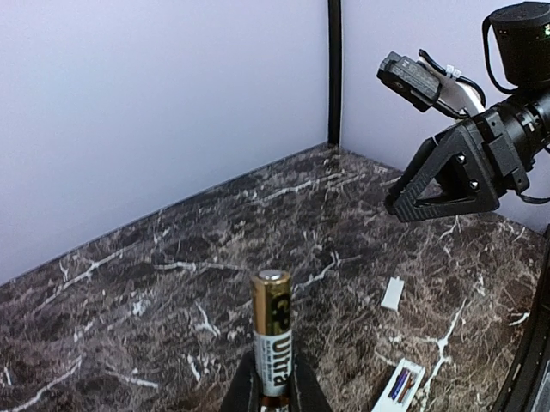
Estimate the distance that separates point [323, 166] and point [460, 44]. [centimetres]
49.3 centimetres

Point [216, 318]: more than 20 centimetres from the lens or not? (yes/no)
yes

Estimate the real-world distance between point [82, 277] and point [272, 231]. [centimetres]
38.2 centimetres

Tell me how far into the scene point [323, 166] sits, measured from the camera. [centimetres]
78.8 centimetres

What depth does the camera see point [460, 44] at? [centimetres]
52.9 centimetres

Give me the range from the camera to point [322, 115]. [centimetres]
92.2 centimetres

